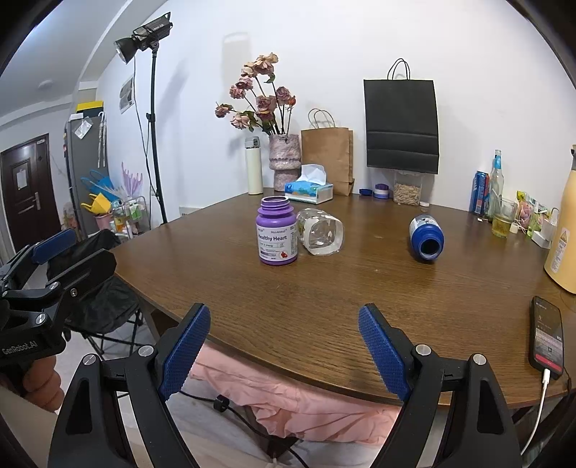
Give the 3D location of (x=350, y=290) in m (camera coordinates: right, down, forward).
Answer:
(0.085, 0.061, 0.277)

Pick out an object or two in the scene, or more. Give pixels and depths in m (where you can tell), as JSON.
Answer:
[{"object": "brown wooden table", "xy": [324, 299], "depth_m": 0.264}, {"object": "clear glass cup", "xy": [320, 232]}, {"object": "phone", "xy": [547, 337]}, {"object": "tissue box", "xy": [310, 191], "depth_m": 0.677}, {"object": "blue bottle", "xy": [426, 238], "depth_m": 0.303}]

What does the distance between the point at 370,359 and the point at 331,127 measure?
80.9 cm

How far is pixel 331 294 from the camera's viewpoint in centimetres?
27.2

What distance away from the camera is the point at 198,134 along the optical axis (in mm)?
1121

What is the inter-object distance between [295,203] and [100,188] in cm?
220.3

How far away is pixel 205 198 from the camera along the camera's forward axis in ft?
4.23

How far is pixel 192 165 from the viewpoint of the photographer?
4.065 ft

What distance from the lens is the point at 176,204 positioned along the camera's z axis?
4.785 ft

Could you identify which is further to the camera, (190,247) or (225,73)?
(225,73)

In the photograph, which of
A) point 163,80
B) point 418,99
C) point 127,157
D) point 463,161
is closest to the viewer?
point 418,99

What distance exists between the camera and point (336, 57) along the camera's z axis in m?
0.64

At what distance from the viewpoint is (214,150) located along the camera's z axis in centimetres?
111.8

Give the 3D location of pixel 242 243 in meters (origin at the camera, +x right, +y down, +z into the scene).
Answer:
(-0.083, -0.001, 0.430)

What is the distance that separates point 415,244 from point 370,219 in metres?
0.22

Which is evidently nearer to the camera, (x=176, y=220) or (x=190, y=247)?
(x=190, y=247)

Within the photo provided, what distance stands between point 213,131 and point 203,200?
1.427ft

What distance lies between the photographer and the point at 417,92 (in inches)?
18.97
